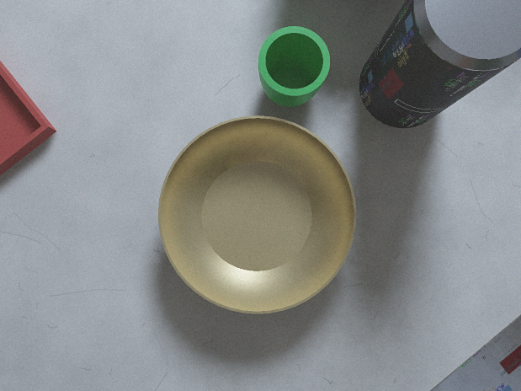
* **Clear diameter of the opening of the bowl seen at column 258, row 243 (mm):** 131 millimetres
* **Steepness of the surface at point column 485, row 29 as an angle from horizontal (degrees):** 0°
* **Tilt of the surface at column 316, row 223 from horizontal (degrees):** 36°
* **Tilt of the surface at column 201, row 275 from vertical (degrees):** 38°
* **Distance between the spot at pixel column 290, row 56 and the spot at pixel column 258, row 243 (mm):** 141 millimetres
